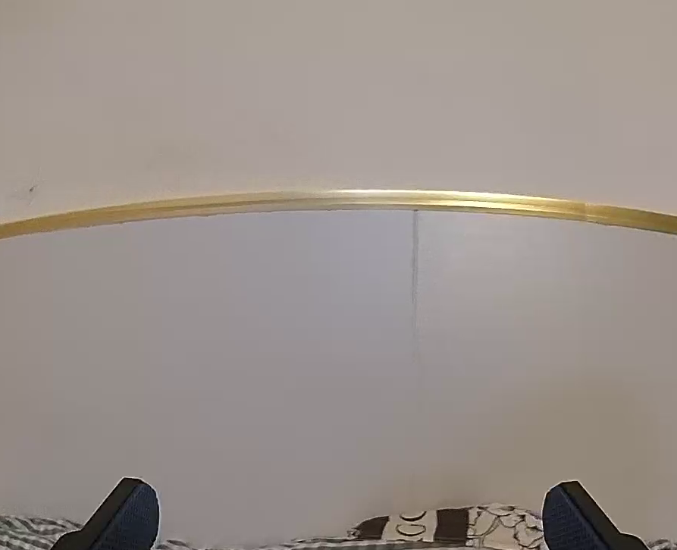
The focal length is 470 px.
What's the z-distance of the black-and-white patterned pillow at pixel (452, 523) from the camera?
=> Approx. 18.1 inches.
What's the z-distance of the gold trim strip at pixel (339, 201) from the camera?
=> Approx. 21.9 inches.
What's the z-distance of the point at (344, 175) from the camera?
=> Approx. 22.0 inches.
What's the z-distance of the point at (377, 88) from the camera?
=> Approx. 21.9 inches.
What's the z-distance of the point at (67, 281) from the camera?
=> Approx. 23.8 inches.
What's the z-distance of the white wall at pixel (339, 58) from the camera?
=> Approx. 22.2 inches.
